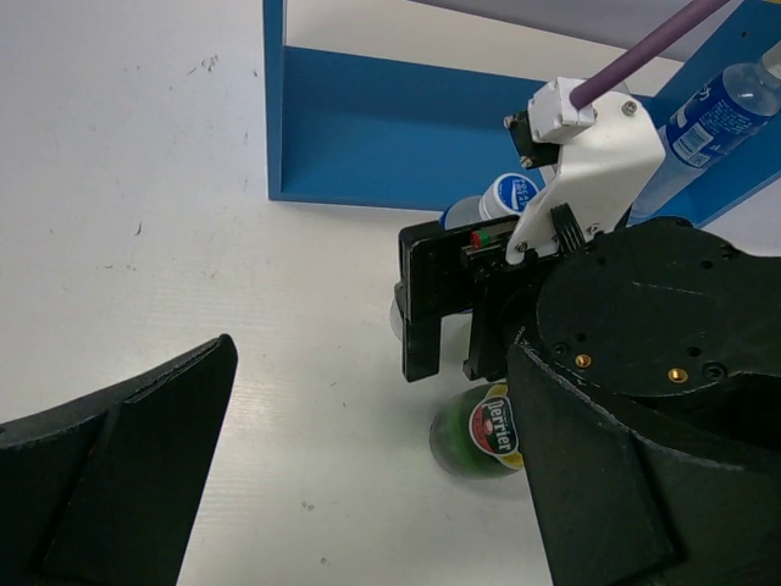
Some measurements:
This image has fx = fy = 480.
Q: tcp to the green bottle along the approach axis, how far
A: 5.0cm.
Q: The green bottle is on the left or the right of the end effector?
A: Right.
